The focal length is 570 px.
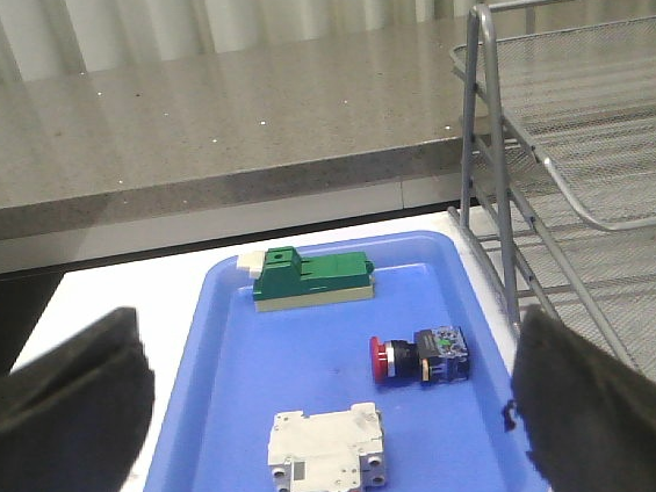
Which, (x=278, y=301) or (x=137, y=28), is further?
(x=137, y=28)

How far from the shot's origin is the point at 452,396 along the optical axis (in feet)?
1.473

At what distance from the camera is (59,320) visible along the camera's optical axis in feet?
2.020

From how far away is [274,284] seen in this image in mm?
559

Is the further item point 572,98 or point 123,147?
point 123,147

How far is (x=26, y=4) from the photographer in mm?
1102

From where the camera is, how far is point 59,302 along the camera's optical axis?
64.5 cm

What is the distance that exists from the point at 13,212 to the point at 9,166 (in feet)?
0.456

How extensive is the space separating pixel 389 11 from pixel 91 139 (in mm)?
648

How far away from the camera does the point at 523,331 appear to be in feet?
0.347

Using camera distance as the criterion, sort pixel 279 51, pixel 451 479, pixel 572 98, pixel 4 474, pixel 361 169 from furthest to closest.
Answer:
pixel 279 51, pixel 361 169, pixel 572 98, pixel 451 479, pixel 4 474

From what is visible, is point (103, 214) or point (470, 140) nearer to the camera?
point (470, 140)

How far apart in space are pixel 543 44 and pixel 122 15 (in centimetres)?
86.4

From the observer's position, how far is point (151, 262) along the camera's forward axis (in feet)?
2.253

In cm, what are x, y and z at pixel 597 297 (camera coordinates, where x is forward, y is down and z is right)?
(51.8, 4.7, 24.4)

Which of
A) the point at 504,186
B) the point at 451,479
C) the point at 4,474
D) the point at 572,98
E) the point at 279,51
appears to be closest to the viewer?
the point at 4,474

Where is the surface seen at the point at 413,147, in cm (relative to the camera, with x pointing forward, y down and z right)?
(64.6, -11.2, 9.8)

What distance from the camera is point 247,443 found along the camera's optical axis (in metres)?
0.441

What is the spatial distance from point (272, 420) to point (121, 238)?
1.120 feet

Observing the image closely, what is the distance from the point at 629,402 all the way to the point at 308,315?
48.9 cm

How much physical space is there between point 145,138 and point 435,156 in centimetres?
39.9

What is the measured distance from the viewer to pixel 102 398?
0.289ft

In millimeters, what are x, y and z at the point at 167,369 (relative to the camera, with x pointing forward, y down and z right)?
(528, 112, -145)
